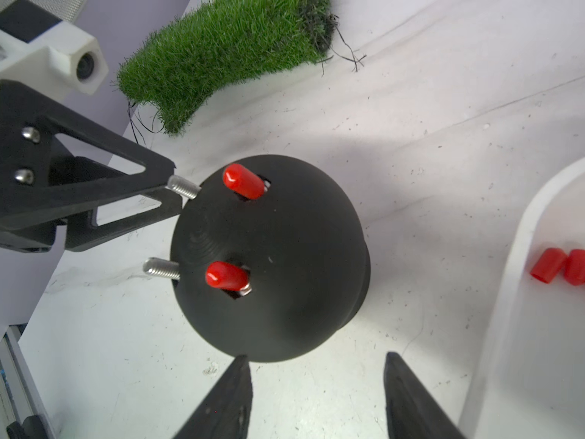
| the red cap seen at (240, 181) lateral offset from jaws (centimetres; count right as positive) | -3.2 |
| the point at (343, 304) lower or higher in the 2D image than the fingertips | higher |
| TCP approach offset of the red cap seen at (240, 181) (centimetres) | 4.3 |
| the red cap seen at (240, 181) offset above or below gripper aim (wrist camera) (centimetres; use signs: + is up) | 5.3 |
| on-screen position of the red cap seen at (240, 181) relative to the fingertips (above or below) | above |
